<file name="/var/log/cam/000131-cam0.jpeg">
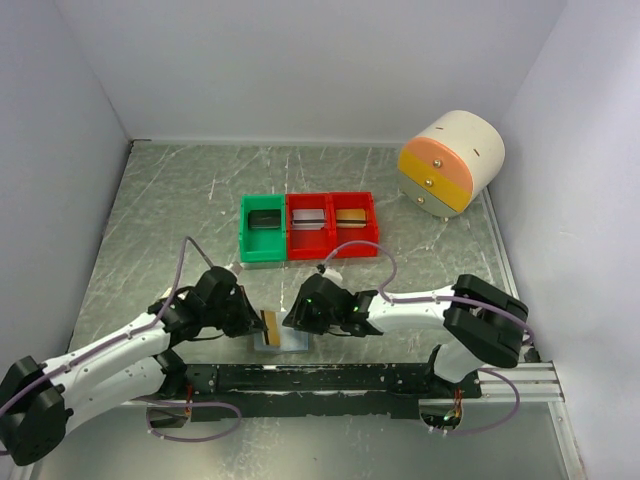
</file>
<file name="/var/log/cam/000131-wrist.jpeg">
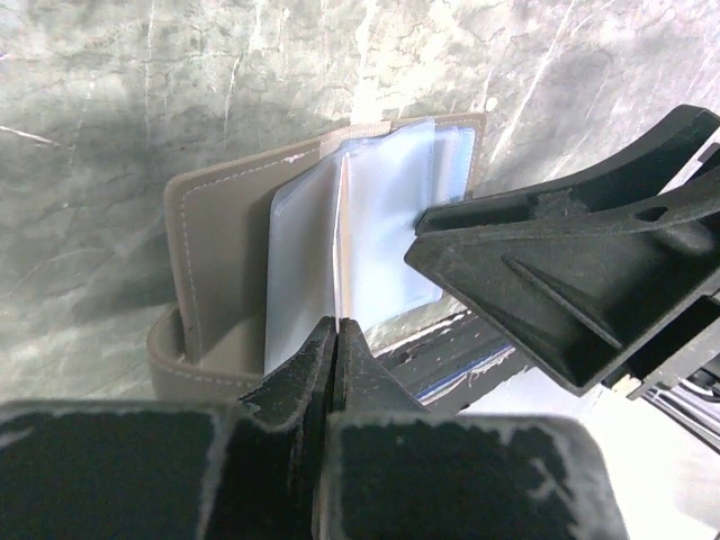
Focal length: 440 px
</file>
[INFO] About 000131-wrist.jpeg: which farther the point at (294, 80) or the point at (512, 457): point at (294, 80)
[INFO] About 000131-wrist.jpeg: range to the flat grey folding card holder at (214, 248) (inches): 5
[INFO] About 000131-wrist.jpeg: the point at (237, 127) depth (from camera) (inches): 5
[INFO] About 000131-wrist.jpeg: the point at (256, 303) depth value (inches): 6
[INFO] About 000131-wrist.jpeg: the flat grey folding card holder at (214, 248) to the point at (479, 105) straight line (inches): 6
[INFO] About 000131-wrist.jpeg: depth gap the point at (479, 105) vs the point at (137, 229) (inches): 3
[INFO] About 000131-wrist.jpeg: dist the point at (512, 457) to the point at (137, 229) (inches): 5
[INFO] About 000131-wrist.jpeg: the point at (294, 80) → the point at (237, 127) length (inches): 1
